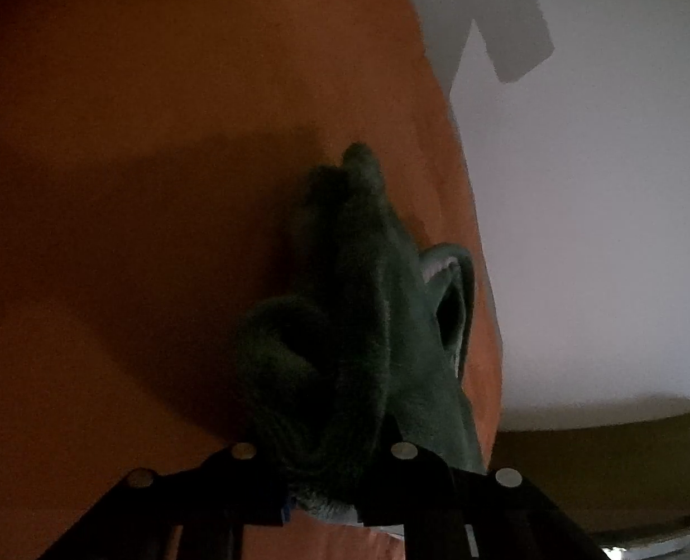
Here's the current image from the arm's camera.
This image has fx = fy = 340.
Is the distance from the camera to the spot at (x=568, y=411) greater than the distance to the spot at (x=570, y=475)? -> Yes
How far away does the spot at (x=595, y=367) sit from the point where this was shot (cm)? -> Roughly 113 centimetres
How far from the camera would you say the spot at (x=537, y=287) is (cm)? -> Roughly 112 centimetres
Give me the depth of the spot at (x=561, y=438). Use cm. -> Roughly 130 centimetres
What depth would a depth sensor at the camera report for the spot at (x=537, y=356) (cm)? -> Roughly 126 centimetres
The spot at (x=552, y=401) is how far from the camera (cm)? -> Roughly 131 centimetres
